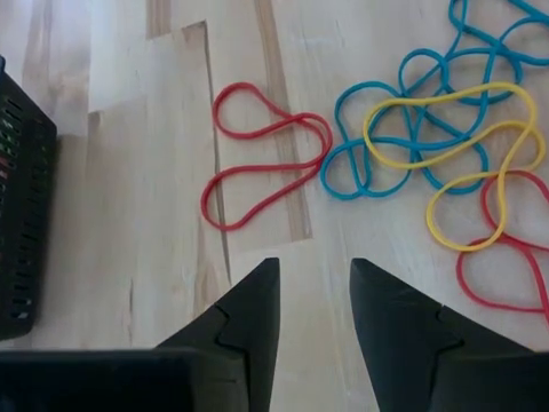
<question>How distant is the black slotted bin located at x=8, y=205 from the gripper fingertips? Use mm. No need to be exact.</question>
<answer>approximately 173 millimeters</answer>
